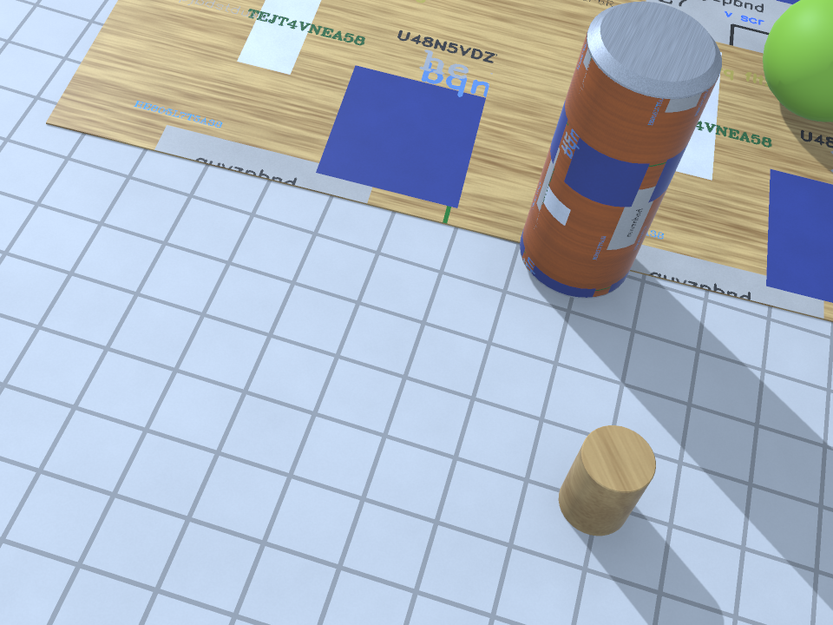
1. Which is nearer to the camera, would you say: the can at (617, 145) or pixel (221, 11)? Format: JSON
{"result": "can at (617, 145)"}
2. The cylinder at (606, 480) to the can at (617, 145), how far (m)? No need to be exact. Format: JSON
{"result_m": 0.13}
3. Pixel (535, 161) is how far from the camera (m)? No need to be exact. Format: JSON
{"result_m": 0.58}
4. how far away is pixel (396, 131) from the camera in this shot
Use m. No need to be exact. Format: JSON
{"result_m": 0.58}
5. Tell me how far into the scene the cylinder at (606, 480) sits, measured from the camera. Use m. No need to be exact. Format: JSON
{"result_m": 0.44}
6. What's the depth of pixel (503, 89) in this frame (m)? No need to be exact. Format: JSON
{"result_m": 0.61}
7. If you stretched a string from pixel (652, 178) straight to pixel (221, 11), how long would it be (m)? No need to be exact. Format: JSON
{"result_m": 0.27}
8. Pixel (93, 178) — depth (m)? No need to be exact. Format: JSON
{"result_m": 0.54}
